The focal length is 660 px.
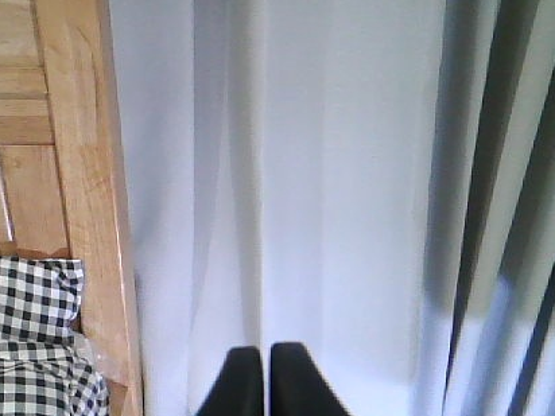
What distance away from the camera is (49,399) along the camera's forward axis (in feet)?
2.21

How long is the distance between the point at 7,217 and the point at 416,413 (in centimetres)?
78.3

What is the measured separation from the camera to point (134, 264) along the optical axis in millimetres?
879

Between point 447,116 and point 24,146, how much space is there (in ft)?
1.87

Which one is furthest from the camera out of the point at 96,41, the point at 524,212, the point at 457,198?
the point at 524,212

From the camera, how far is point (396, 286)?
938mm

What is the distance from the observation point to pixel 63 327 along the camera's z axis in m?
0.80

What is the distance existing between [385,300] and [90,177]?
0.45 m

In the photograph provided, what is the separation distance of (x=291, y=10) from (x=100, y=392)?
1.669 ft

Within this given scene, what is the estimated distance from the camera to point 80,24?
689mm

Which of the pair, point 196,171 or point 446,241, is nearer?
point 196,171

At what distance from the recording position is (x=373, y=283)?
0.94 m

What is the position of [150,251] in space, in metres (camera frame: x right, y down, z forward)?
(-0.176, 0.060, 0.914)

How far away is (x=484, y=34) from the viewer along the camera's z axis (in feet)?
2.92

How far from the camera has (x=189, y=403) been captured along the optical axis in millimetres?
971

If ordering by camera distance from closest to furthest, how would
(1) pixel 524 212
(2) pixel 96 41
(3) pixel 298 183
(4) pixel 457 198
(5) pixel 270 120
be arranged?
(2) pixel 96 41, (5) pixel 270 120, (3) pixel 298 183, (4) pixel 457 198, (1) pixel 524 212

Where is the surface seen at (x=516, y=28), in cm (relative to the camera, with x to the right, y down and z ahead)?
(32.4, -24.3, 92.6)

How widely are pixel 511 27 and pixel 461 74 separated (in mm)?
95

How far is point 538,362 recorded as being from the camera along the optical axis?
115.8cm

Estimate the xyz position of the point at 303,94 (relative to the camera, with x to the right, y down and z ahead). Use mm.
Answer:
(32, -140, 828)

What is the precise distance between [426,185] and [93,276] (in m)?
0.44

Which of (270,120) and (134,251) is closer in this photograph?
(270,120)
